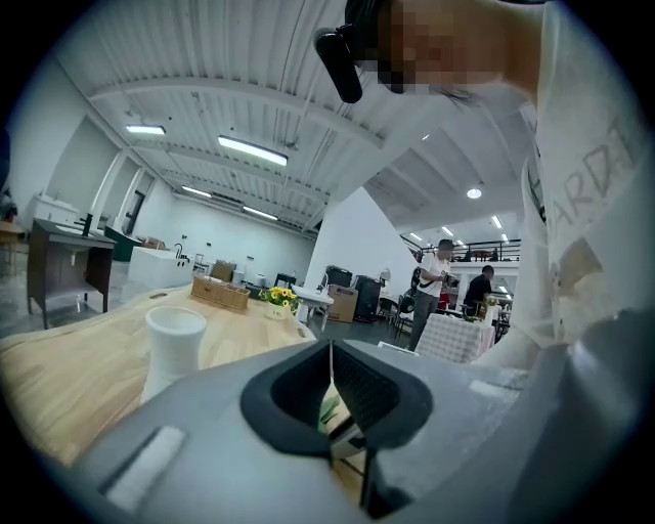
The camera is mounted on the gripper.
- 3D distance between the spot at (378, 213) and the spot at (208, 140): 456cm
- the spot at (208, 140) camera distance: 205cm
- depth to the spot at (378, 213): 440cm
